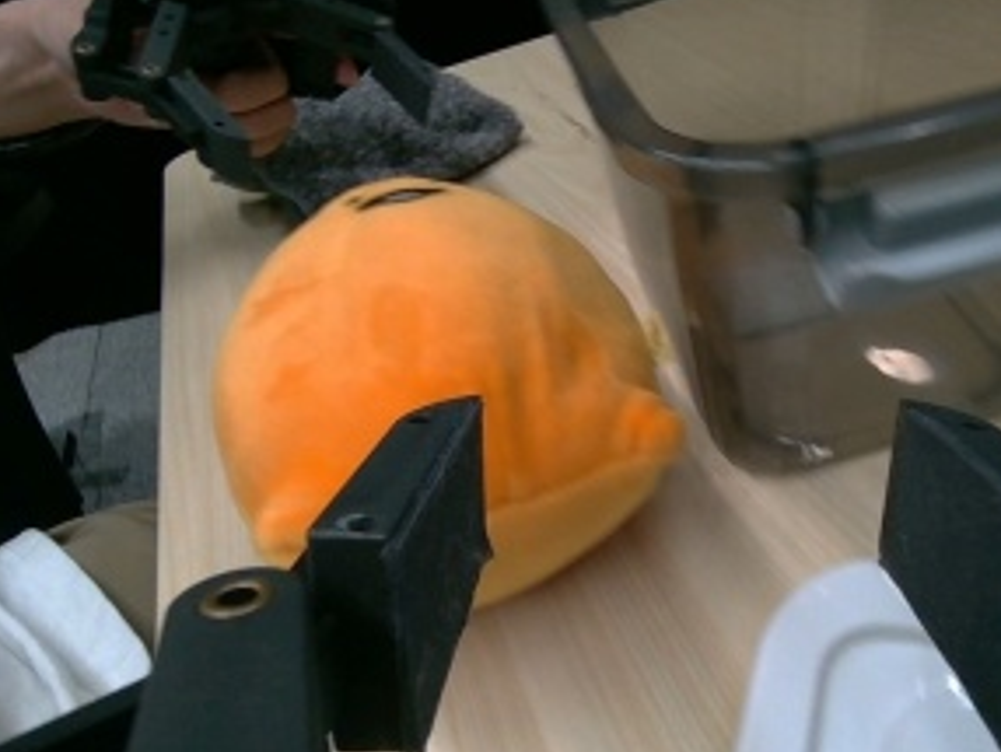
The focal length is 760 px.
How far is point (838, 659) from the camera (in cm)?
19.7
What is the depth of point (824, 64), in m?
0.373
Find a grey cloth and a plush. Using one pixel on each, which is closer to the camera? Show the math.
Grey cloth: pixel (358, 141), depth ≈ 44.0 cm
Plush: pixel (428, 299), depth ≈ 18.7 cm
Comparison: 18.7 < 44.0
Closer: plush
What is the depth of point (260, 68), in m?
0.362
